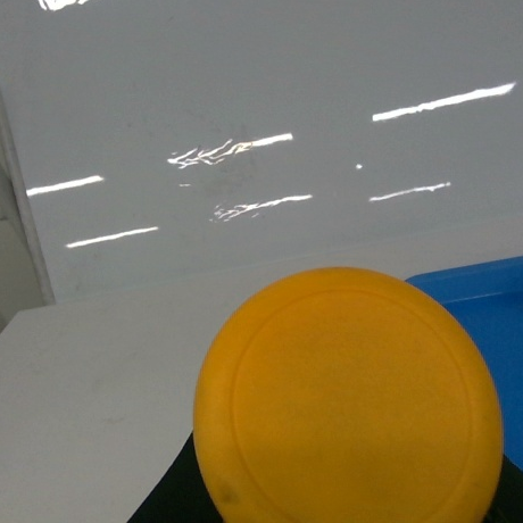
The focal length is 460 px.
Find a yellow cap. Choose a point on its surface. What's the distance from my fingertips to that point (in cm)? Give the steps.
Where the fingertips would meet: at (316, 364), depth ≈ 10.0 cm
Yellow cap: at (348, 400), depth ≈ 6.6 cm
Forward = object depth - fingertip depth = 6.6 - 10.0 = -3.4 cm
Right of the fingertips ≈ 0.2 cm
Down from the fingertips ≈ -0.2 cm
Total distance = √(forward² + right² + down²) = √((-3.4)² + 0.2² + (-0.2)²) = 3.4 cm
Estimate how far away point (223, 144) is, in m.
0.69
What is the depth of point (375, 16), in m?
0.64
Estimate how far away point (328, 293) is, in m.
0.07
